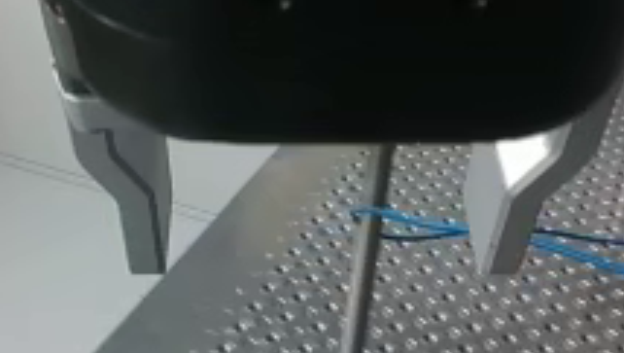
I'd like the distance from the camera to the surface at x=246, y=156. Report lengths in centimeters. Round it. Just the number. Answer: 161
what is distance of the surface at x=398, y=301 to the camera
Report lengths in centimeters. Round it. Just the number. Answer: 53
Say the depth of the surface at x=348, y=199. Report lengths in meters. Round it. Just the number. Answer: 0.62
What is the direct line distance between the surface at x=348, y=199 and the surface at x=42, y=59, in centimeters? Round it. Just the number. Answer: 121
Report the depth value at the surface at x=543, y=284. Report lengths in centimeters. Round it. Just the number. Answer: 55
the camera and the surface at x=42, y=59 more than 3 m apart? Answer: No
